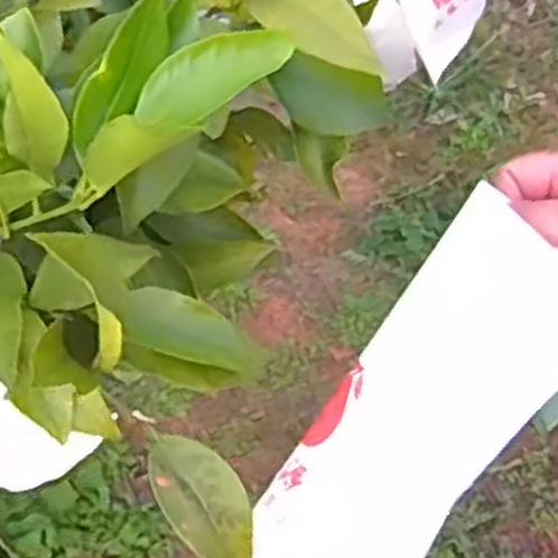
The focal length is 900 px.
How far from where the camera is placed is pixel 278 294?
5.027 ft

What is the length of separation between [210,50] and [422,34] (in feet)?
0.870

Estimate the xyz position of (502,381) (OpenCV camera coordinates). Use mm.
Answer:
(92, 42, 368)

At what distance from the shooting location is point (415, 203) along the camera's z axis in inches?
62.46

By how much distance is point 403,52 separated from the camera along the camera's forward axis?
20.75 inches

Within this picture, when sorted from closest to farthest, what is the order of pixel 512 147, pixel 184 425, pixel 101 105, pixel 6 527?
pixel 101 105 < pixel 6 527 < pixel 184 425 < pixel 512 147

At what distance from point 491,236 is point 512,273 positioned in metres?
0.019

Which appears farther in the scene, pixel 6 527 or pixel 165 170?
pixel 6 527

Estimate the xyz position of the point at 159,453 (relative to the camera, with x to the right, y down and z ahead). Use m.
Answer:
(-0.043, 0.062, 0.325)

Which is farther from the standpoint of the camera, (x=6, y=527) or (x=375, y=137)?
(x=375, y=137)

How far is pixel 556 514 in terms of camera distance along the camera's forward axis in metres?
1.241

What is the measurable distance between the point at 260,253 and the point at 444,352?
0.126 metres

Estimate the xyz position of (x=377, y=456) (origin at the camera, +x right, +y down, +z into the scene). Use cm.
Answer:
(4.3, 7.9, 39.7)

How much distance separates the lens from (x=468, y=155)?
1654mm

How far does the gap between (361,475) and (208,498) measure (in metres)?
0.101

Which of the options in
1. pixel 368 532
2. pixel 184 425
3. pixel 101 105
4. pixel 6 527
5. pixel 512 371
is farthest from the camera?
pixel 184 425

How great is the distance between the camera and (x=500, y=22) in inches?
74.57

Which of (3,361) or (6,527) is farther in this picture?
(6,527)

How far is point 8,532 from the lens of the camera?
1.183m

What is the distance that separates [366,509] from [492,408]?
0.076 meters

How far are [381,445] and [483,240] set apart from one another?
0.100 m

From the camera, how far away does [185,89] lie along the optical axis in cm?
29.8

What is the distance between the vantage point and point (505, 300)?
36.9cm
